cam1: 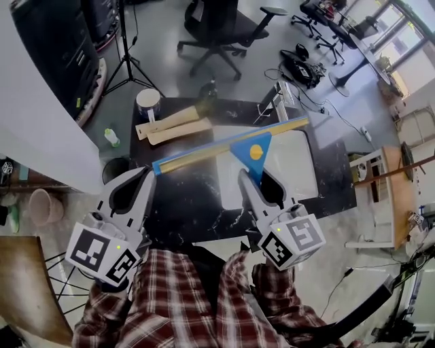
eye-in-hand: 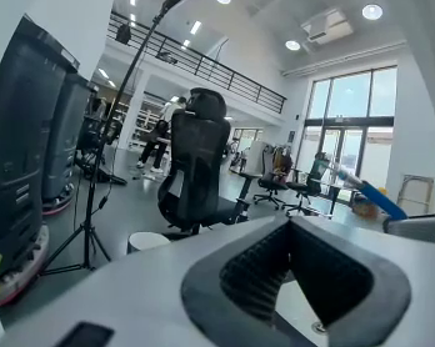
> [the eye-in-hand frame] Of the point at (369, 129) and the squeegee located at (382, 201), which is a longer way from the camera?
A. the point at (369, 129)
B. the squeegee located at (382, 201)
A. the point at (369, 129)
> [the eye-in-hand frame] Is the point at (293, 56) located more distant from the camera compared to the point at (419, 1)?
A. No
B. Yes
B. Yes
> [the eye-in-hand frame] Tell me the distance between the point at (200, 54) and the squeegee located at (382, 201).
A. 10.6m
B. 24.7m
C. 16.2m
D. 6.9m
D. 6.9m
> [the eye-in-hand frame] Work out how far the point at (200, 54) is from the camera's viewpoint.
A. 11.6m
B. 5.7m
B. 5.7m
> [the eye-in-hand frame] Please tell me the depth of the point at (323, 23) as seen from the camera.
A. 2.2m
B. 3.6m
B. 3.6m
